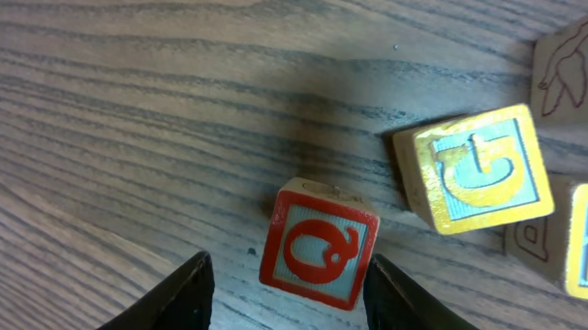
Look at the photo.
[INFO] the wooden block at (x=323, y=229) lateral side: Right
